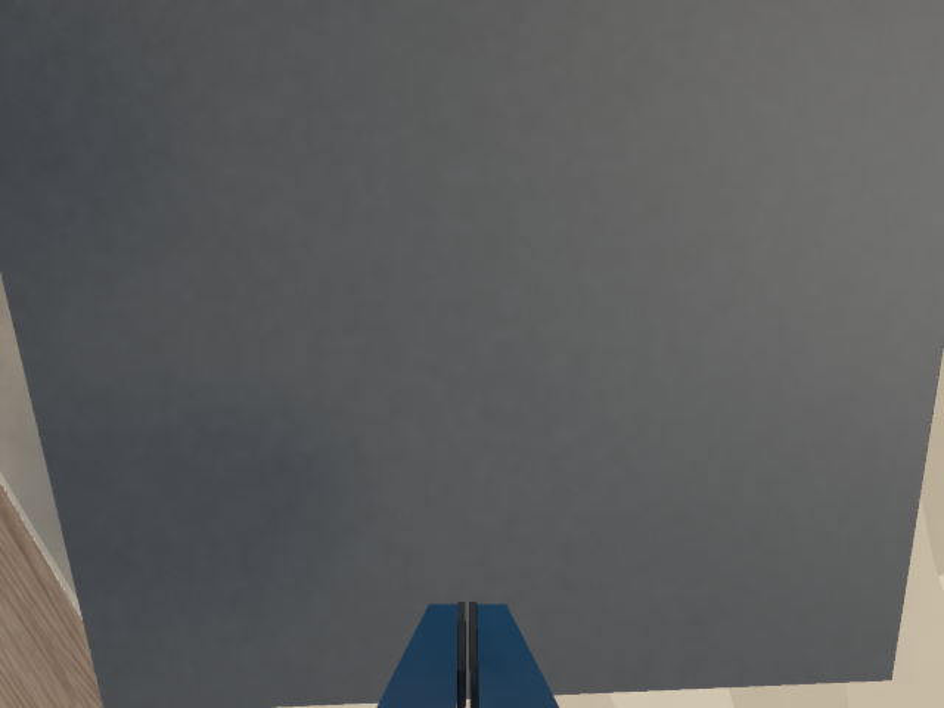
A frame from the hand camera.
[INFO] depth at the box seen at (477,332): 23.4 centimeters
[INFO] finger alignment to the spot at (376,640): 2.8 centimeters left; 7.6 centimeters down
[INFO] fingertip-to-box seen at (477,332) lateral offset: 0.3 centimeters right
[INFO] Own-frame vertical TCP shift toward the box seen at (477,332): Up
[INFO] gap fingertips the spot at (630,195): 11.9 centimeters
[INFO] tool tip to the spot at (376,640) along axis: 9.7 centimeters
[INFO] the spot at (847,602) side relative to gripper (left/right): Right
